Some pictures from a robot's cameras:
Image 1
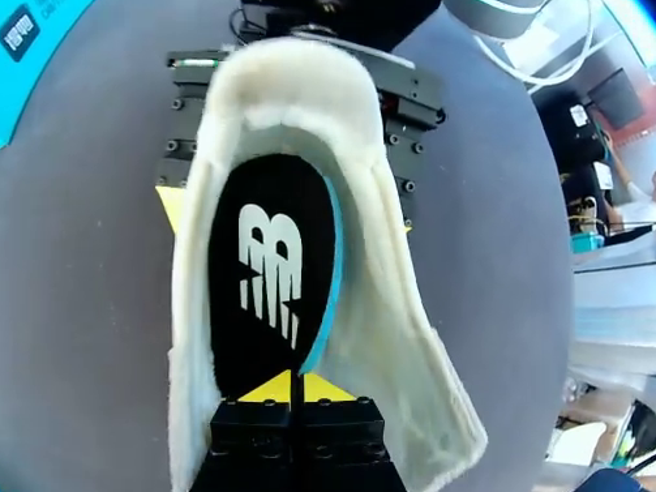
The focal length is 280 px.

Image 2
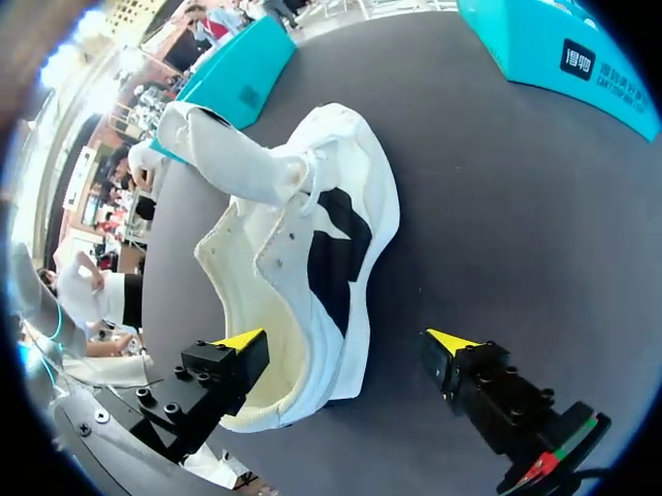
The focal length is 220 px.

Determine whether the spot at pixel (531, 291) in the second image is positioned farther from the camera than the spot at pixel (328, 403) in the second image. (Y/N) N.
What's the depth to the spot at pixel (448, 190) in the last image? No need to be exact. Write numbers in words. Seventeen centimetres.
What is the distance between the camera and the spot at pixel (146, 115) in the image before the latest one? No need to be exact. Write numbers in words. Fifteen centimetres.
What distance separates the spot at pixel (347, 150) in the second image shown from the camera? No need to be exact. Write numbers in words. Fifteen centimetres.
